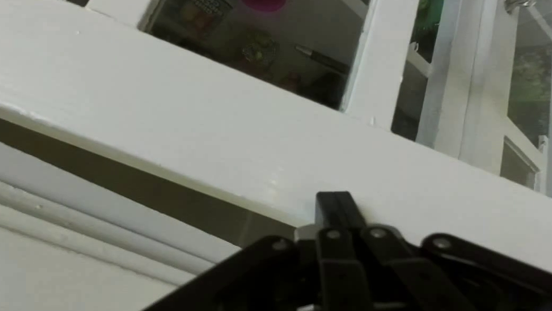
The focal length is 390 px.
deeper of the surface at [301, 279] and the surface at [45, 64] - the surface at [45, 64]
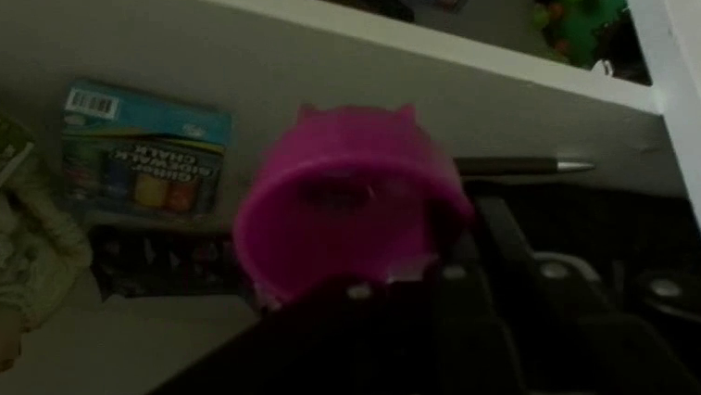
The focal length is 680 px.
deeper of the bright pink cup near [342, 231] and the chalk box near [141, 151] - the chalk box
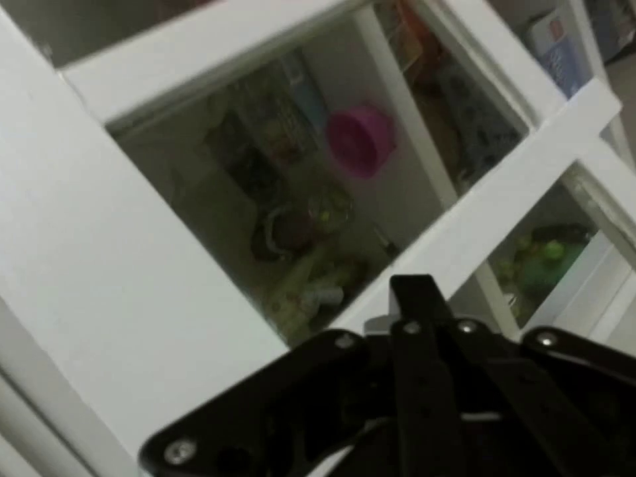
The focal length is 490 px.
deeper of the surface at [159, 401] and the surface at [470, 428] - the surface at [159, 401]
